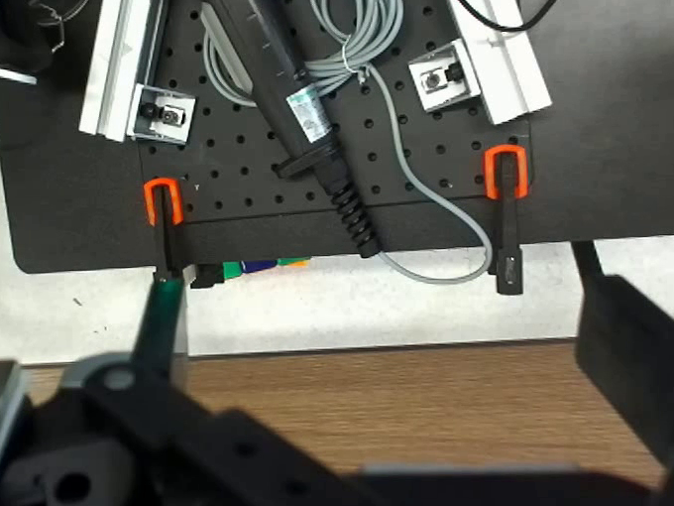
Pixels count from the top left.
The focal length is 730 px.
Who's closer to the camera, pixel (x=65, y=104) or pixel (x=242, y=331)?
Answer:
pixel (x=65, y=104)
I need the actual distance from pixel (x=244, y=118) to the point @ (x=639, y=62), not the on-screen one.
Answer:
0.295 m
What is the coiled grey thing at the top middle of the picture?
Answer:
A grey cable
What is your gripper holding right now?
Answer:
Your gripper doesn't appear to be holding anything.
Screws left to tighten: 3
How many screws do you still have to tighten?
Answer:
3 screws
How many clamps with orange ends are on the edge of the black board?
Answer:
There are two clamps with orange ends.
